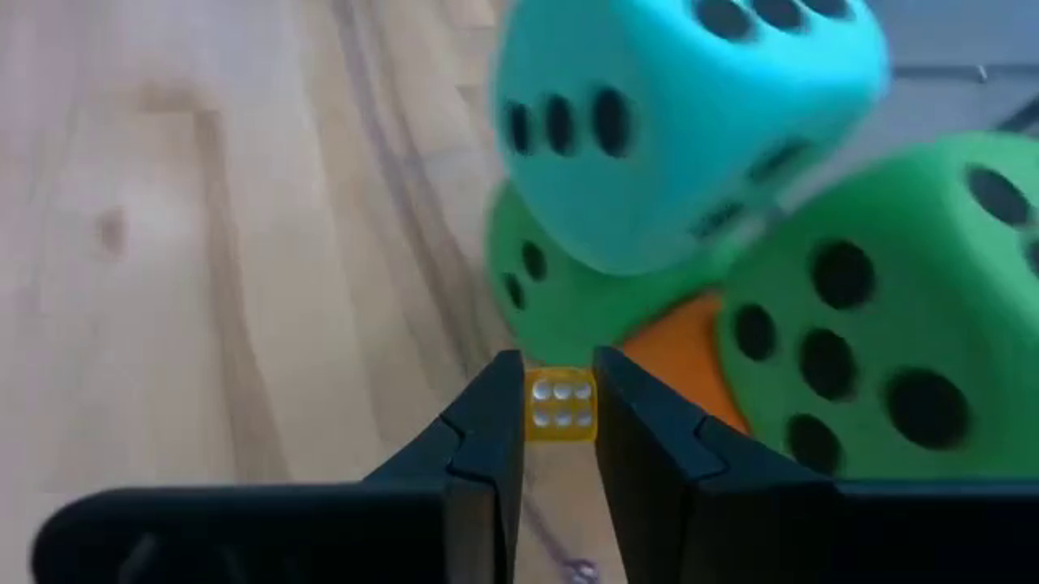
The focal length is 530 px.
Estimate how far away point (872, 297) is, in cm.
11.7
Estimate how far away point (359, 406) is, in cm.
22.0
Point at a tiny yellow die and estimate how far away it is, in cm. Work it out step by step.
Position in the image: (560, 407)
Edges: (560, 367), (560, 442)
Apparent size = 442 - 367 = 75 px
Actual size ≈ 1.4 cm
Distance from the camera = focal length × actual size / apparent size = 530 × 1.4 / 75 = 9.9 cm
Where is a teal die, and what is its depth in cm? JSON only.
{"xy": [682, 114], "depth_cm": 11.5}
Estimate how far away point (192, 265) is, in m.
0.229
